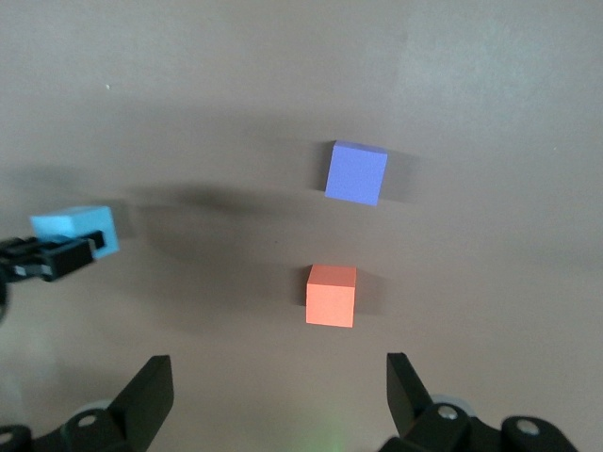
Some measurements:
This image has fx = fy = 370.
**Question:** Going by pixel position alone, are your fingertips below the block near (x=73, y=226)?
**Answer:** yes

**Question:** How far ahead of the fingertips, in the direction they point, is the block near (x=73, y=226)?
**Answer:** 27.4 centimeters

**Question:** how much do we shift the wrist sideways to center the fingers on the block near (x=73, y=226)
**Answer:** 26.0 centimeters to the left

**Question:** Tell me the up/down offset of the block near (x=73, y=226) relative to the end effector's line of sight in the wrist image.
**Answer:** 3.0 centimeters up

